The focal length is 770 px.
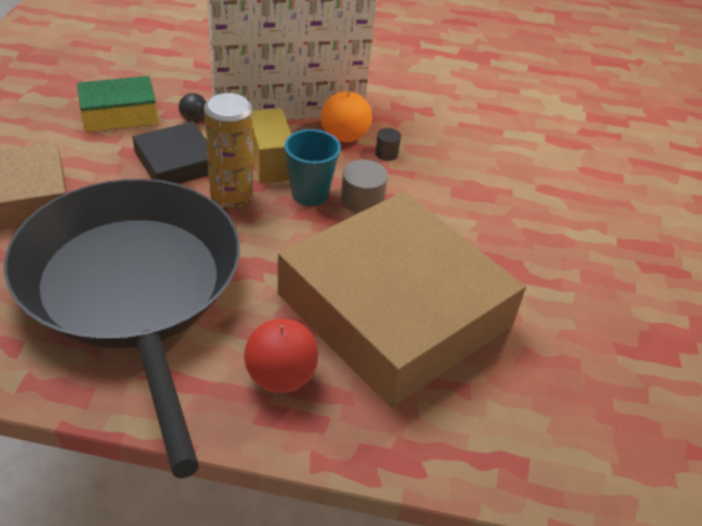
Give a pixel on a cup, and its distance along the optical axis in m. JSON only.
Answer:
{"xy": [311, 173], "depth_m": 0.910}

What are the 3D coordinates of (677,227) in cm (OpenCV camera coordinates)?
(41.7, -4.5, 98.4)

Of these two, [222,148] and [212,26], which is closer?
[222,148]

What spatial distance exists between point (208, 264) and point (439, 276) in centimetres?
26.0

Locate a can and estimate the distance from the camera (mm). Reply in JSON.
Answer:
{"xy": [230, 150], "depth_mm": 875}

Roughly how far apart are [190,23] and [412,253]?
0.666m

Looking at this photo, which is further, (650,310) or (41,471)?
(41,471)

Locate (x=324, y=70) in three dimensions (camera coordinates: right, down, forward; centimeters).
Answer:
(-3.5, -26.0, 104.1)

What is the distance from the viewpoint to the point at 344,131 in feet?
3.347

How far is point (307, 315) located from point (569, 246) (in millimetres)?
347

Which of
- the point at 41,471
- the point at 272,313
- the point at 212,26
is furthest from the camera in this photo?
the point at 41,471

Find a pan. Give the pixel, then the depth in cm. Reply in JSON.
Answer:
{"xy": [127, 277], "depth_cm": 84.2}

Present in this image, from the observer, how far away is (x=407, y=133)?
1.083 metres

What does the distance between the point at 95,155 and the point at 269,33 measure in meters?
0.274

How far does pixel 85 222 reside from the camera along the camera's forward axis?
88.5 centimetres

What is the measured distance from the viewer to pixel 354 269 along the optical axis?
0.794m

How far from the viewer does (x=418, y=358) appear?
2.367 feet

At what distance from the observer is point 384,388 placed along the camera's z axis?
74.3cm

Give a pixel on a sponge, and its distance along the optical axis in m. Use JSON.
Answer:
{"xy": [117, 104], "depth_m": 1.011}

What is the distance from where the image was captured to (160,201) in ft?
2.960

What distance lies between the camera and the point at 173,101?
1094 millimetres
